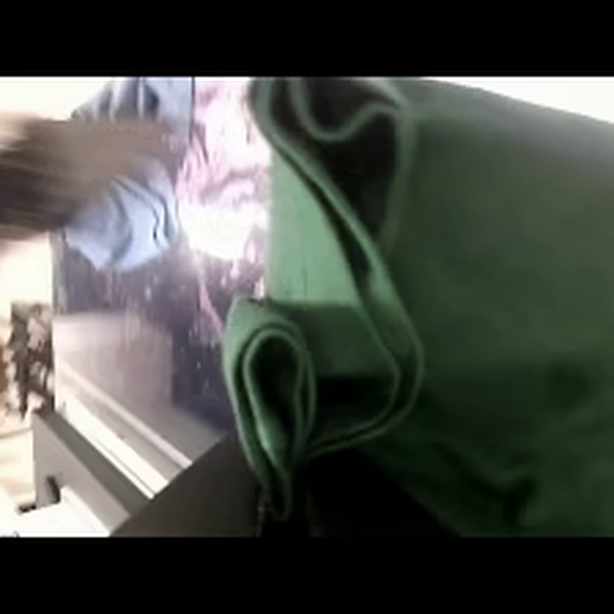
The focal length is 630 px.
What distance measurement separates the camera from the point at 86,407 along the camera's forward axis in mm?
905

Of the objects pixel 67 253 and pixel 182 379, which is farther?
pixel 67 253

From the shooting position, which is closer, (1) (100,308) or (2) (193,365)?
(2) (193,365)

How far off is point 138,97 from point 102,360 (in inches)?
13.41

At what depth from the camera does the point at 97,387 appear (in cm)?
86.3

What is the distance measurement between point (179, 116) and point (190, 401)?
286 mm

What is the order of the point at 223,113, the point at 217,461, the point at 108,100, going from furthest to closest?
1. the point at 108,100
2. the point at 223,113
3. the point at 217,461

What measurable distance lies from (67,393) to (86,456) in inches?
4.36

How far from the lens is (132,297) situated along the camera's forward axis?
0.743m

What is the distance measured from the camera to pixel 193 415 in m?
0.660

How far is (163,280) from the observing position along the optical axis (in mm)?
680

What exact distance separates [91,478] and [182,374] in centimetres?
31.1

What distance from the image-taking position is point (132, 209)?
70.0cm

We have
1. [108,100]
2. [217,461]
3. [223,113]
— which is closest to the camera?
[217,461]

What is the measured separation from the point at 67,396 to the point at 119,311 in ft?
0.830

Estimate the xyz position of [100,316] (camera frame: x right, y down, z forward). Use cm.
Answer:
(-22.1, -3.1, 82.9)

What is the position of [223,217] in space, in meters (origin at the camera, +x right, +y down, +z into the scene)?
(-0.041, -0.111, 0.574)

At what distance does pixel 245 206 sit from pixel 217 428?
0.221 meters

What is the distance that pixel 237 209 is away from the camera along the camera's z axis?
1.824 ft

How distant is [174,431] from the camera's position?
2.292 feet

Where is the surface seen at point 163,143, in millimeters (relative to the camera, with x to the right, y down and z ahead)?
(-106, -198, 635)

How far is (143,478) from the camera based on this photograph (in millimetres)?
774
